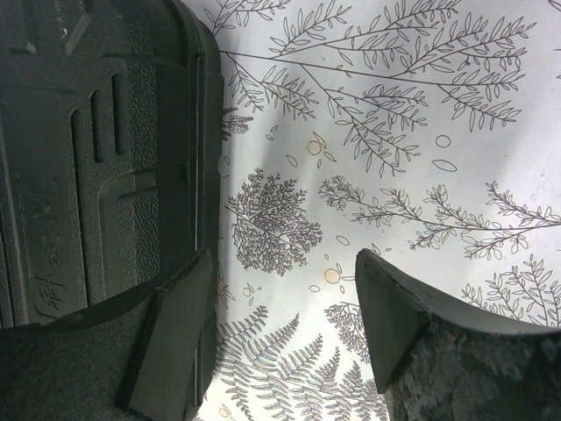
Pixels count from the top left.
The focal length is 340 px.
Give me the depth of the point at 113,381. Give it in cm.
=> 6.7
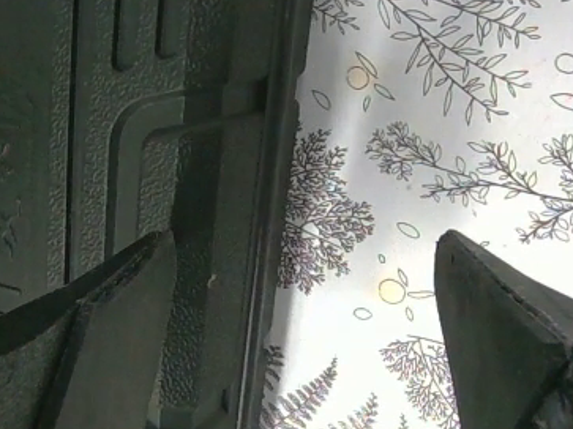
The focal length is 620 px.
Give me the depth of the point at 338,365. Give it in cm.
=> 22.6
